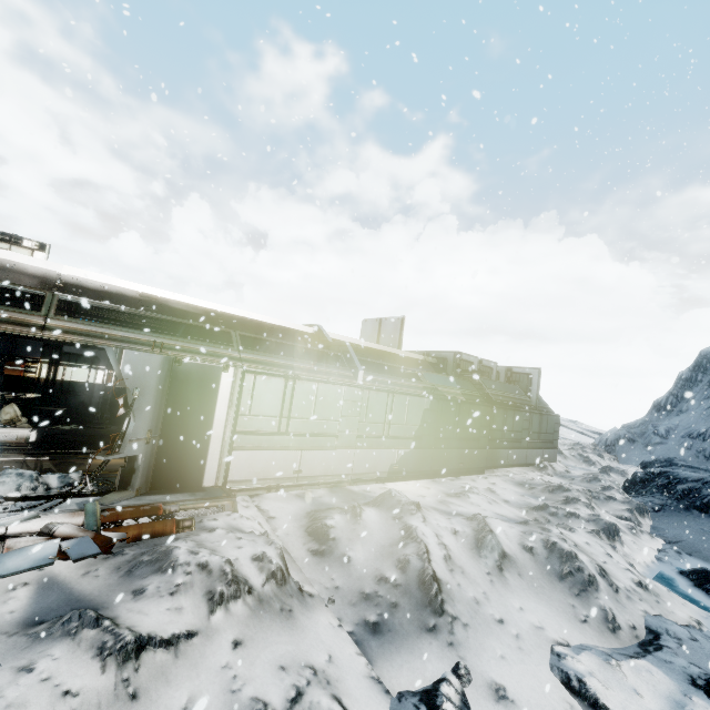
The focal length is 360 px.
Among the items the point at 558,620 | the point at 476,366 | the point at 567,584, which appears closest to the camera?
the point at 558,620

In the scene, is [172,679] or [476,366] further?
[476,366]

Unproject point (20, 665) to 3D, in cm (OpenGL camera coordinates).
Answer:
(-303, -280, -321)

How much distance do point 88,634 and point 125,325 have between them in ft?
35.8

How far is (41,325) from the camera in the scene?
627 centimetres

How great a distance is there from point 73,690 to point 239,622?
167 centimetres

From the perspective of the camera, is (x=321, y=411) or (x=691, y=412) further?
(x=691, y=412)

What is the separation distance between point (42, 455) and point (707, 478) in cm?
2526

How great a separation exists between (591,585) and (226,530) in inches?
283

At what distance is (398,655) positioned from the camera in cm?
493

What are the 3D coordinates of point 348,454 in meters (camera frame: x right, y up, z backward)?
(-0.17, -2.83, -10.11)

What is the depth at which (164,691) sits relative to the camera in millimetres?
3430

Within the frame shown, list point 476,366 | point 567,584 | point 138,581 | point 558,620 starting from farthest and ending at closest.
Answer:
point 476,366
point 567,584
point 558,620
point 138,581

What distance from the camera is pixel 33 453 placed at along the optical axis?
9.76 meters

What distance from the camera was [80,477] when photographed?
695 cm

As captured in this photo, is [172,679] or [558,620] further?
[558,620]

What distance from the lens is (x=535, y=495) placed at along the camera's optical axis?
12.8 m

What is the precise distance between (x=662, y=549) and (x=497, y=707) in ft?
34.5

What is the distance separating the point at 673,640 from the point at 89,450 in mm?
14491

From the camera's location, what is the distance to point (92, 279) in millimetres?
8844

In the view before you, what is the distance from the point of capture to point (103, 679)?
129 inches

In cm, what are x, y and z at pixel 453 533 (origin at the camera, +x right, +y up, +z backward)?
(212, -385, -768)

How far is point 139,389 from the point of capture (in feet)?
20.6
